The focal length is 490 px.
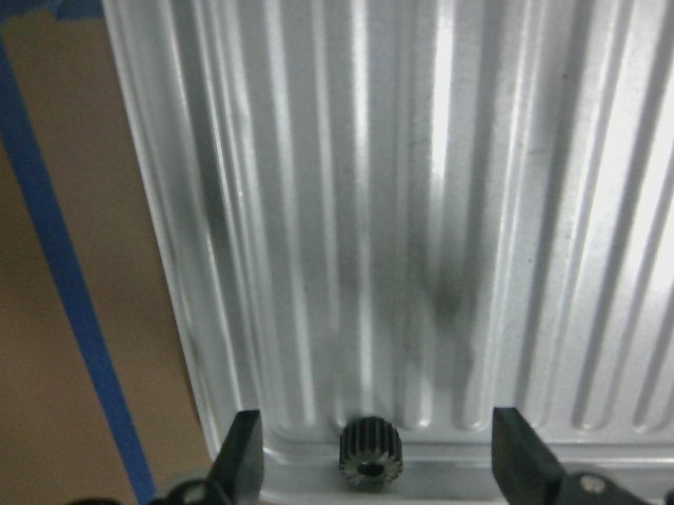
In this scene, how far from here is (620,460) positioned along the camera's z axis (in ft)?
0.575

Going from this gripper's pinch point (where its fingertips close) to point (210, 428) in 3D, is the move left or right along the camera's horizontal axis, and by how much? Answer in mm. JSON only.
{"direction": "left", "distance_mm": 55}

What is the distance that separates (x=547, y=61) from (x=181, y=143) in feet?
0.306

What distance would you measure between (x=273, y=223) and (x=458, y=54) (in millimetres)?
66

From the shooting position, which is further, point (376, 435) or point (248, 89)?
point (376, 435)

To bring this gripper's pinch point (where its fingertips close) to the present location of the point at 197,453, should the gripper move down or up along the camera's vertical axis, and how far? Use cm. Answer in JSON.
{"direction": "down", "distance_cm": 2.0}

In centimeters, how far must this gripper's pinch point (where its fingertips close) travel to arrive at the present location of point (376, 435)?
0.7

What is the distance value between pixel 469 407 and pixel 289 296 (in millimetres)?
74

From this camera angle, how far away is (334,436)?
7.03 inches

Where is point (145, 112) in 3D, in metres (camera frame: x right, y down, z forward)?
(-0.048, -0.035, 0.121)

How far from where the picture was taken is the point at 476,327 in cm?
15.3

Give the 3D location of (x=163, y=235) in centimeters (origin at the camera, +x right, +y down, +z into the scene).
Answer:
(-4.8, -0.5, 13.4)

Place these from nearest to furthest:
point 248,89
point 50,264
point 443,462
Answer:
point 248,89, point 50,264, point 443,462

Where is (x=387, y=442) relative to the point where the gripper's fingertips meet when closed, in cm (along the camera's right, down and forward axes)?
(0.4, 0.6, 0.5)

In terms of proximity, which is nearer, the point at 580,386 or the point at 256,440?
the point at 256,440

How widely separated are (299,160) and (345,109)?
0.018 m

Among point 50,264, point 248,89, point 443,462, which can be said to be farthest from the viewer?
point 443,462

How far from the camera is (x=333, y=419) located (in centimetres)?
17.5

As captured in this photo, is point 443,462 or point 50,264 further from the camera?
point 443,462

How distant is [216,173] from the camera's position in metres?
0.134

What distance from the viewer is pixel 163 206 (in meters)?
0.131

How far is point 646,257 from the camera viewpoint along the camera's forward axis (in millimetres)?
139

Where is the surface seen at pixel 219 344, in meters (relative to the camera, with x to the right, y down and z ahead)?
(-0.038, 0.030, 0.157)

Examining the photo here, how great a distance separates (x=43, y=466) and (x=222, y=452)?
4.85 inches

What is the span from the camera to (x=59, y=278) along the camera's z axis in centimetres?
15.6

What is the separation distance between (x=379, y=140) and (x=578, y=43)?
52 mm

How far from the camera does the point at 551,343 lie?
154mm
